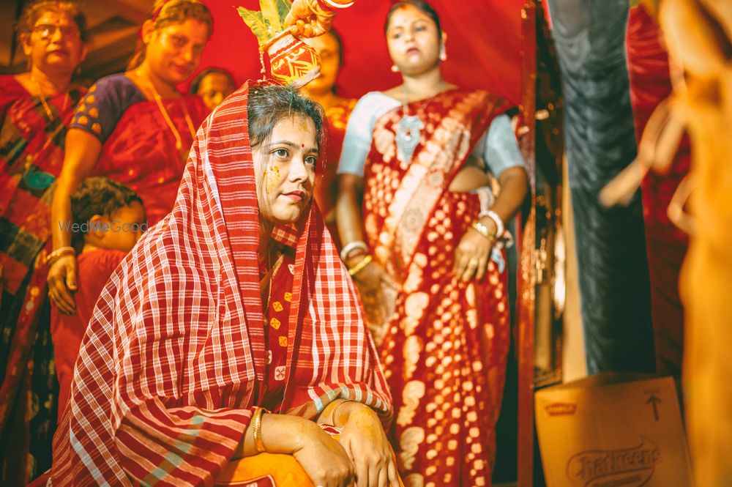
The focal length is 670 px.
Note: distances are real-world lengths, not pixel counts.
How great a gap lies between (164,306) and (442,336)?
0.88m

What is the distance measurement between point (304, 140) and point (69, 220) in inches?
33.3

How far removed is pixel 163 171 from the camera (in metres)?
2.18

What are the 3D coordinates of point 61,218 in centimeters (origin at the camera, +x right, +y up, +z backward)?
(-97, 8, -215)

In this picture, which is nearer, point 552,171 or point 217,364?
point 217,364

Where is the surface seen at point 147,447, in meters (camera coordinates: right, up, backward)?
(-0.50, -0.47, -1.54)

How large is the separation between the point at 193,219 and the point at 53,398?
2.63ft

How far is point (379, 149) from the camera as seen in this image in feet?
7.25

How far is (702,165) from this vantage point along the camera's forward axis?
1.07 m

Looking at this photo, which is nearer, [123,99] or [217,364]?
[217,364]

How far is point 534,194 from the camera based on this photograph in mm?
2199

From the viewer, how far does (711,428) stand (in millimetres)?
982

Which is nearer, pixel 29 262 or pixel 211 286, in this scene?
pixel 211 286

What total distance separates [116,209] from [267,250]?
1.90 ft

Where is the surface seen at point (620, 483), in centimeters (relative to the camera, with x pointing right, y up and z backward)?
(74, -70, -196)

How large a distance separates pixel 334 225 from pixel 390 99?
18.2 inches

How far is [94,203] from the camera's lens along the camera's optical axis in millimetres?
2156

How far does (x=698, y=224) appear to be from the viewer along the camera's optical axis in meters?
1.07

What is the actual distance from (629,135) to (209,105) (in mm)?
1387

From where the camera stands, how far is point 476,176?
7.23 ft

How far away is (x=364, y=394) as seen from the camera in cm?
181
